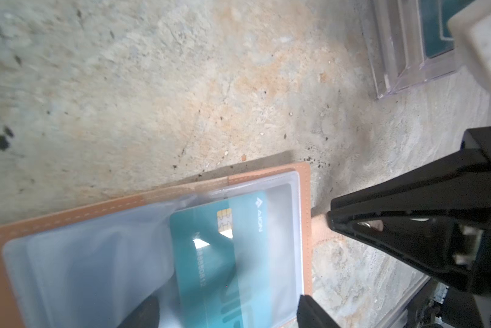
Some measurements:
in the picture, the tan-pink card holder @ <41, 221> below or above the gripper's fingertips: above
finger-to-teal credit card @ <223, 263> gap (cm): 3
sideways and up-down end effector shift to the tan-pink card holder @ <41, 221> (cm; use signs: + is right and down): -7, -4
